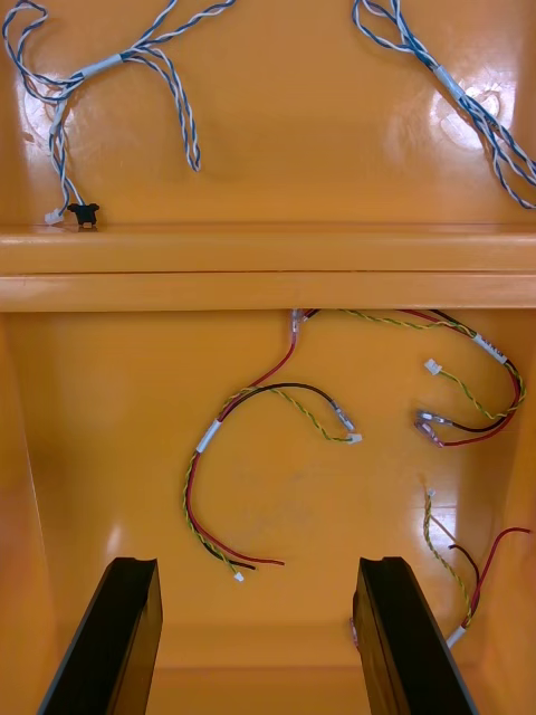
Question: Out of the spot at pixel 228,96 and the spot at pixel 324,455, which is closer in?
Answer: The spot at pixel 228,96.

Question: Depth order question: does the spot at pixel 203,451 come after the spot at pixel 426,285 going away from the camera?
Answer: Yes.

Question: Estimate the distance that separates the spot at pixel 203,451 and the spot at pixel 324,455. Measure in m.
Answer: 0.073 m.

